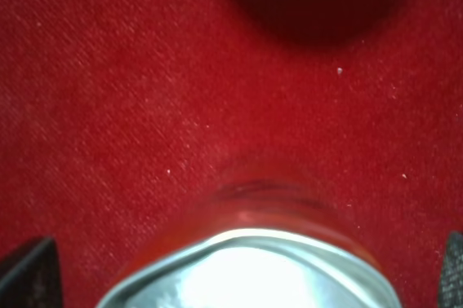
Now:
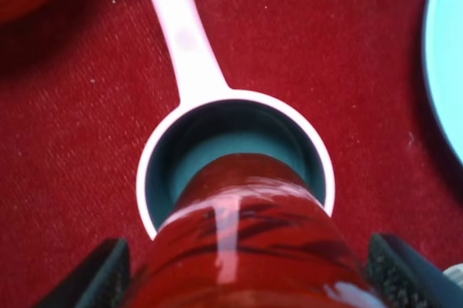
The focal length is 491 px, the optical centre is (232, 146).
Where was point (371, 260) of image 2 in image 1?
on the gripper
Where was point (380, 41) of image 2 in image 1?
out of view
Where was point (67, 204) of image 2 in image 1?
[98, 2]
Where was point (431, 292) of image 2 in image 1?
on the gripper
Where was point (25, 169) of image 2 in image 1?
out of view
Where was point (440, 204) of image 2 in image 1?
out of view
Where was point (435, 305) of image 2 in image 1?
on the gripper
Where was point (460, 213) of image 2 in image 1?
out of view
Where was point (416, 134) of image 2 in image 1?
out of view
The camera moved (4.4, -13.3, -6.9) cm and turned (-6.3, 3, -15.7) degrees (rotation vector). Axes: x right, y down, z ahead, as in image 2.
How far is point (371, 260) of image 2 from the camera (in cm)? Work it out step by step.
In image 1: it moves with the camera, so can't triangulate
Estimated depth ≈ 11.7 cm
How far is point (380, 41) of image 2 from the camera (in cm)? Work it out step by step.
In image 1: out of view, so can't triangulate
Estimated depth ≈ 26.0 cm
